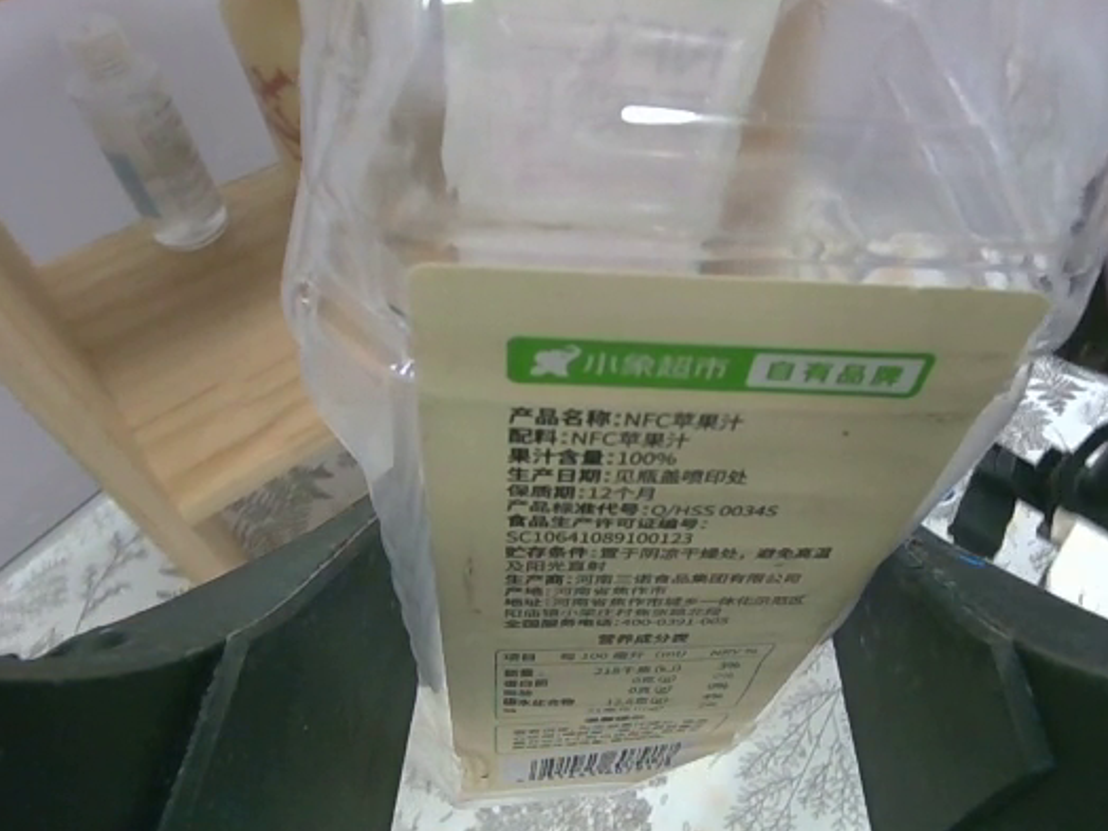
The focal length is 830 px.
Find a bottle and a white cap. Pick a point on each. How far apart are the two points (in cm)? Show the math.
Bottle: pixel (117, 87), depth: about 38.2 cm
White cap: pixel (98, 49), depth: about 37.2 cm
Difference in the image plane: about 1.4 cm
Depth difference = 38.2 - 37.2 = 1.0 cm
Distance = sqrt(difference in the image plane^2 + depth difference^2) = sqrt(1.4^2 + 1.0^2) = 1.7 cm
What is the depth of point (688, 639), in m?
0.108
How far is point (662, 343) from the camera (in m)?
0.069
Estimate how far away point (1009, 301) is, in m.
0.069
